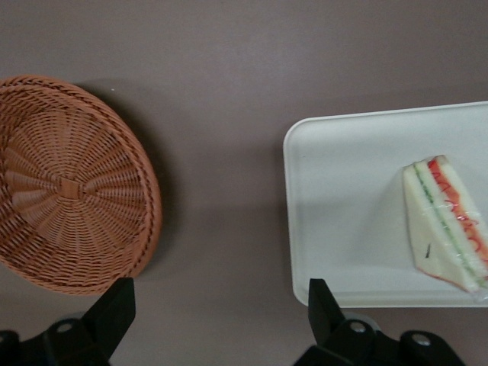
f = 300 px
Prompt: How far vertically does the basket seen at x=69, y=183 sit from the gripper's forward line, in the gripper's own frame?
Response: 17 mm up

Prompt: What is the distance that the fingertips are from the sandwich?
Response: 270 mm

Prompt: Please say distance from gripper finger tip until the tray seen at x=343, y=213.
Response: 263 mm

Prompt: Robot self-check: advance 100 mm in gripper direction; still short of the basket? Write 1 for yes and 0 for no.
Response: 1

Prompt: Give the lateral move that would center the gripper on the basket.
Response: 231 mm left

